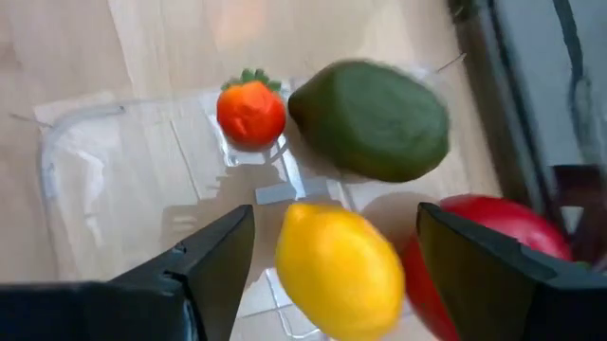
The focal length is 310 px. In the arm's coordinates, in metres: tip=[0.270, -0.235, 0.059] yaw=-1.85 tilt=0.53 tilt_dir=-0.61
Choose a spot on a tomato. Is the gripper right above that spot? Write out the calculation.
Tomato: pixel (520, 225)
Where the gripper would land: (324, 223)
Offset right in the picture ≈ 0.071 m
Offset up in the picture ≈ 0.000 m
Picture right, in the arm's axes = (cos(yaw), sin(yaw)) = (cos(-1.85), sin(-1.85)) = (-0.276, -0.961)
Picture up, in the arm's axes = (-sin(yaw), cos(yaw)) = (0.961, -0.276)
Move = offset right * picture right + offset up * picture up = 0.071 * (-0.276, -0.961) + 0.000 * (0.961, -0.276) = (-0.020, -0.068) m
Target = tip + move = (0.270, -0.235) + (-0.020, -0.068) = (0.250, -0.303) m
Length of the move = sqrt((-0.020)^2 + (-0.068)^2) = 0.071 m
Lined up (within 0.02 m)? 0.071 >= 0.02, so no
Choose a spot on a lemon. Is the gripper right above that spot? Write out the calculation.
Lemon: pixel (340, 269)
Where the gripper would land: (324, 223)
Offset right in the picture ≈ 0.004 m
Offset up in the picture ≈ -0.017 m
Picture right, in the arm's axes = (cos(yaw), sin(yaw)) = (cos(-1.85), sin(-1.85)) = (-0.276, -0.961)
Picture up, in the arm's axes = (-sin(yaw), cos(yaw)) = (0.961, -0.276)
Move = offset right * picture right + offset up * picture up = 0.004 * (-0.276, -0.961) + (-0.017) * (0.961, -0.276) = (-0.017, 0.001) m
Target = tip + move = (0.270, -0.235) + (-0.017, 0.001) = (0.253, -0.234) m
Length of the move = sqrt((-0.017)^2 + 0.001^2) = 0.017 m
Lined up (within 0.02 m)? 0.017 < 0.02, so yes
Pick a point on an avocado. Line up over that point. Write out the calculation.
Avocado: pixel (372, 117)
Where the gripper would land: (324, 223)
Offset right in the picture ≈ 0.021 m
Offset up in the picture ≈ 0.043 m
Picture right, in the arm's axes = (cos(yaw), sin(yaw)) = (cos(-1.85), sin(-1.85)) = (-0.276, -0.961)
Picture up, in the arm's axes = (-sin(yaw), cos(yaw)) = (0.961, -0.276)
Move = offset right * picture right + offset up * picture up = 0.021 * (-0.276, -0.961) + 0.043 * (0.961, -0.276) = (0.036, -0.032) m
Target = tip + move = (0.270, -0.235) + (0.036, -0.032) = (0.306, -0.267) m
Length of the move = sqrt(0.036^2 + (-0.032)^2) = 0.048 m
Lined up before the move (within 0.02 m)? 0.048 >= 0.02, so no
